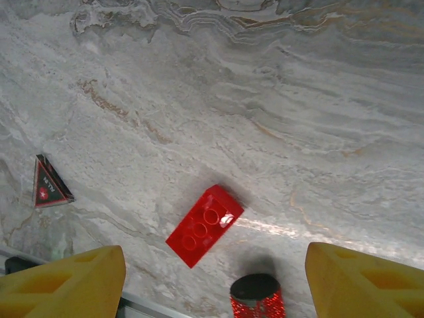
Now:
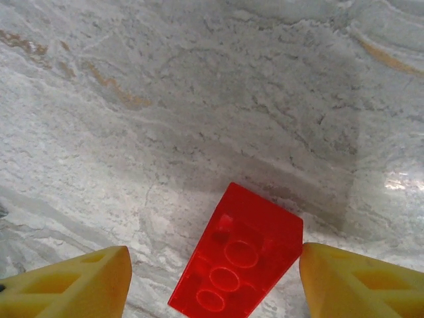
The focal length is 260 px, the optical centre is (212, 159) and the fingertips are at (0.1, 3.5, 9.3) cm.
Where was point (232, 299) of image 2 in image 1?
[200, 242]
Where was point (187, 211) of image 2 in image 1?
[182, 199]
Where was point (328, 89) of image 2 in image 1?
[245, 141]
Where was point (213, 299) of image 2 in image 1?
[190, 242]
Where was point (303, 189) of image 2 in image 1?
[236, 187]
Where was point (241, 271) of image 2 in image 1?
[209, 226]
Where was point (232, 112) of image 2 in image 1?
[207, 149]
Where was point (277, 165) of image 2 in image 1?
[225, 174]
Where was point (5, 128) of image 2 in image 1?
[93, 148]
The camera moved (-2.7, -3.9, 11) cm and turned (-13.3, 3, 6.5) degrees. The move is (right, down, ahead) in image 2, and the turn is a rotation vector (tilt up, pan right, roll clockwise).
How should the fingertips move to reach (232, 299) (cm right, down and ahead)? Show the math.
In image 1: (200, 242)
Lens distortion: small
With the camera's turn undone = (200, 242) rotated by (13.3, -3, -6.5) degrees = (193, 181)
Parallax in y = 181 − 299 = -118 px
Pixels from centre = 181 − 159 = 22 px
Depth = (focal length × move down − pixels from centre × move ahead) / parallax = (260 × (-3.9) − 22 × 11) / (-118) = (-1014 − 242) / (-118) = -1256 / (-118) = 10.6 cm
Right of the camera = (x − centre x) × depth / focal length = (232 − 212) × 10.6 / 260 = 0.8 cm
Down from the camera = (y − centre y) × depth / focal length = (299 − 159) × 10.6 / 260 = 5.7 cm
From the fingertips = (right, down, depth) − fingertips = (0.8, 5.7, 10.6) − (0.1, 3.5, 9.3) = (0.7, 2.2, 1.3) cm
Between the fingers? no
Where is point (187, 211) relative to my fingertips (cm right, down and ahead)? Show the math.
In image 1: (182, 199)
Lens distortion: small
With the camera's turn undone = (182, 199) rotated by (13.3, -3, -6.5) degrees = (170, 142)
Parallax in y = 142 − 211 = -69 px
Pixels from centre = 142 − 159 = -17 px
Depth = (focal length × move down − pixels from centre × move ahead) / parallax = (260 × (-3.9) − (-17) × 11) / (-69) = (-1014 − (-187)) / (-69) = -827 / (-69) = 12.0 cm
Right of the camera = (x − centre x) × depth / focal length = (187 − 212) × 12.0 / 260 = -1.2 cm
Down from the camera = (y − centre y) × depth / focal length = (211 − 159) × 12.0 / 260 = 2.4 cm
From the fingertips = (right, down, depth) − fingertips = (-1.2, 2.4, 12.0) − (0.1, 3.5, 9.3) = (-1.3, -1.1, 2.7) cm
Between the fingers? no
